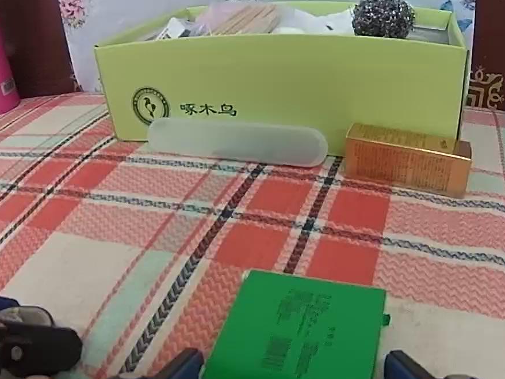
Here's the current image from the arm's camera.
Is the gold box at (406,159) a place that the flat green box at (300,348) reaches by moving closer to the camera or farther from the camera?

Farther

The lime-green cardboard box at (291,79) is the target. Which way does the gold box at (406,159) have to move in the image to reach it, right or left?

Left

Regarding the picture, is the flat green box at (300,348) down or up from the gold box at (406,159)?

Down

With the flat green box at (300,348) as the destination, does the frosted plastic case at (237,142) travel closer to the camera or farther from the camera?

Closer

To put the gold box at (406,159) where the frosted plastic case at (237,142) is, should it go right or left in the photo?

Left

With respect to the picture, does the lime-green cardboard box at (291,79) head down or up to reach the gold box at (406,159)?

Down

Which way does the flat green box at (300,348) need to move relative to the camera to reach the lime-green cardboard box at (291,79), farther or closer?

Farther

